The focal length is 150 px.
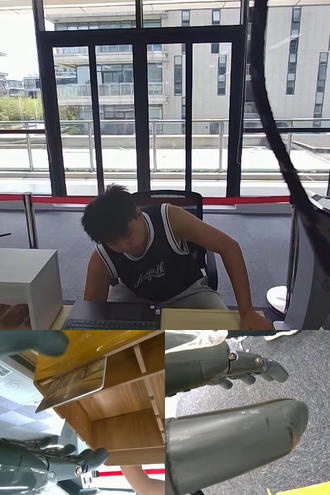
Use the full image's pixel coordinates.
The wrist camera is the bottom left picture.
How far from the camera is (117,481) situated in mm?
3606

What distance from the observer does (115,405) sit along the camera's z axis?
217mm

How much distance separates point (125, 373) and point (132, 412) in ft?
0.32

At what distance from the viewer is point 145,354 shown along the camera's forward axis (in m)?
0.13

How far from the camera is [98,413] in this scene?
23.6 centimetres

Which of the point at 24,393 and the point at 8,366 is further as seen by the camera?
the point at 24,393

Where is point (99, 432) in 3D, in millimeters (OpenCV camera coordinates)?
(26, 31, 235)

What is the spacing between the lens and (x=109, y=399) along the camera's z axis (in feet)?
0.69

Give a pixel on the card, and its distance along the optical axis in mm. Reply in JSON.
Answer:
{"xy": [75, 382], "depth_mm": 112}

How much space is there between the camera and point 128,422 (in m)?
0.22

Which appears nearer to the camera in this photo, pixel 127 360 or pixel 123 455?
pixel 127 360

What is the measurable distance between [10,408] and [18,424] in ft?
2.38

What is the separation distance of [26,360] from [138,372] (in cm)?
15.0

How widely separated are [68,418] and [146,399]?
105mm

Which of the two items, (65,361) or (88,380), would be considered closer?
(88,380)

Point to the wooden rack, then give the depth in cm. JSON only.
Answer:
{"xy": [143, 395], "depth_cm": 19.8}

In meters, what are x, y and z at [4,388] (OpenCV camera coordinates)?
(-0.122, -0.038, 0.221)

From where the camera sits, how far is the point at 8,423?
2695mm

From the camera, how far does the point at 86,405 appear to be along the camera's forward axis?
0.23m
